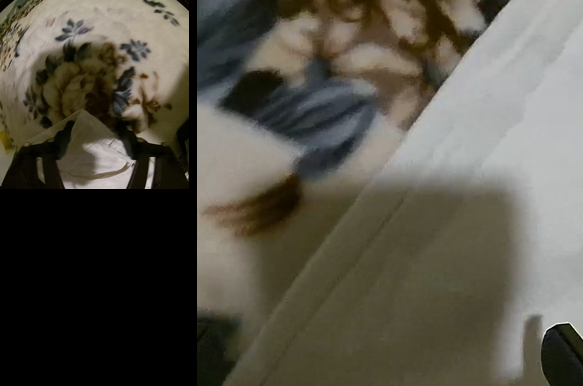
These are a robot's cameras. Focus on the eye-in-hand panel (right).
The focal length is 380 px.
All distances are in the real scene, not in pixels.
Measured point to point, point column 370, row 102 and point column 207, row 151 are 56 millimeters apart.
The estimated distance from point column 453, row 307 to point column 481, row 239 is 26 millimeters.
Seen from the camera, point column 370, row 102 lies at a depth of 120 millimeters.
